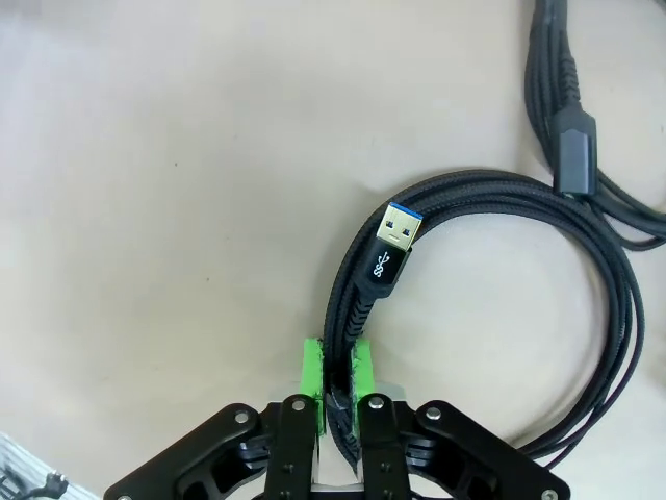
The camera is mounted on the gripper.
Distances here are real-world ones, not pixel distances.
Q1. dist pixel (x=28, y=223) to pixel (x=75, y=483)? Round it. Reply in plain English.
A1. About 8 inches, straight-line.

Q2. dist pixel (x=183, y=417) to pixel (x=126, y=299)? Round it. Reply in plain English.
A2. About 3 inches, straight-line.

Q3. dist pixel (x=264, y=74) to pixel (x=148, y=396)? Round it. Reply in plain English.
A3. About 7 inches, straight-line.

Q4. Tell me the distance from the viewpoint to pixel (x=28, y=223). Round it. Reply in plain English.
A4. About 6 inches from the camera.

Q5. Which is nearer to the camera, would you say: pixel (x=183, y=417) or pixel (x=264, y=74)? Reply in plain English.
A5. That's pixel (x=264, y=74).

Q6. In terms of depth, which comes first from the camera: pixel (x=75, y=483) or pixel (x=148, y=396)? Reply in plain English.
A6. Pixel (x=148, y=396) is nearer.

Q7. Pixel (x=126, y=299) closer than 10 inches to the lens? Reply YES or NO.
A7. YES

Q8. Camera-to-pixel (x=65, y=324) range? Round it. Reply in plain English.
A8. That's 6 inches.

